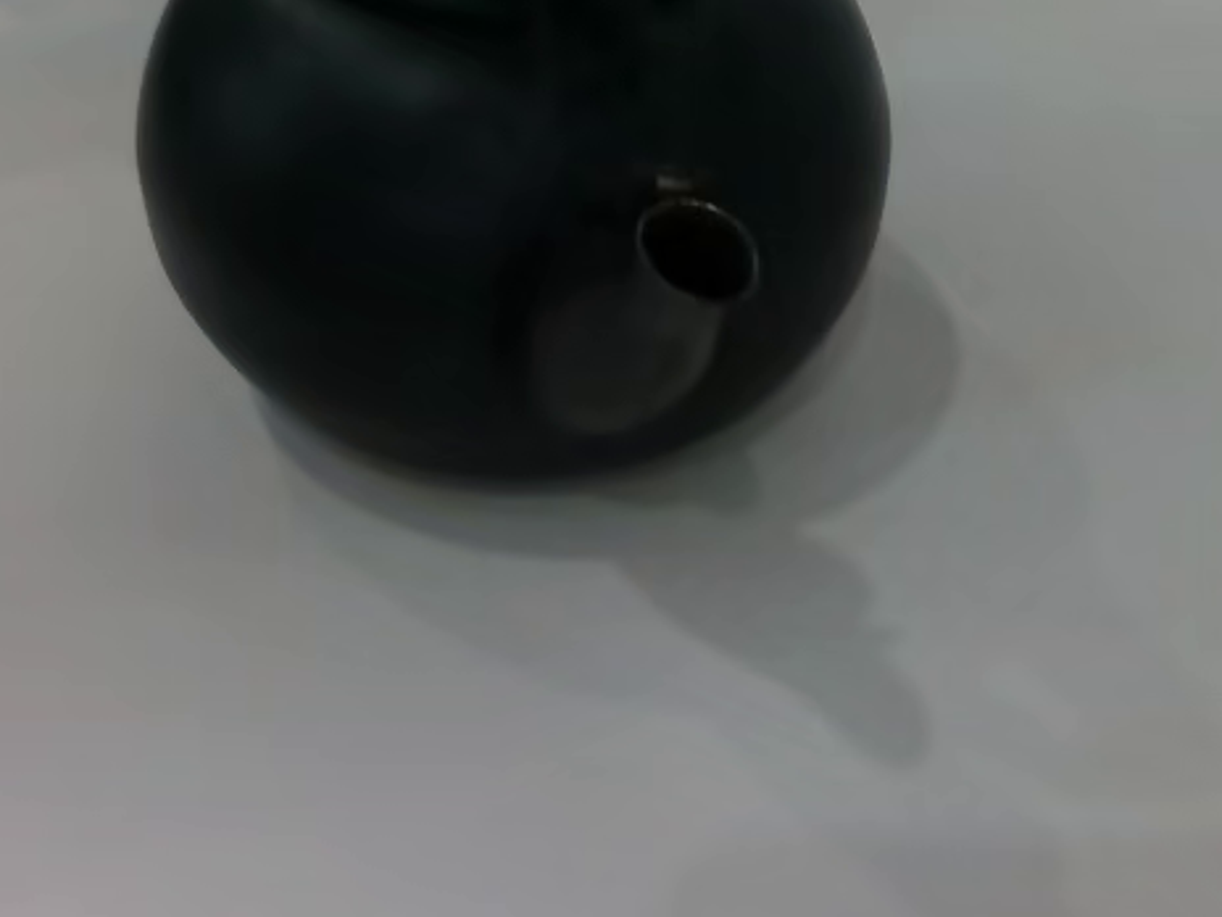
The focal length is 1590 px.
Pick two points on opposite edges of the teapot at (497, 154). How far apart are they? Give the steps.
Actual size ~ 12.8 cm
Endpoints: (138, 154), (888, 154)
Size in the image = 888 - 138 = 750 px
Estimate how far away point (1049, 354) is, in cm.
32.3
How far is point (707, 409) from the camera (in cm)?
27.0
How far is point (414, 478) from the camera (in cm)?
29.2
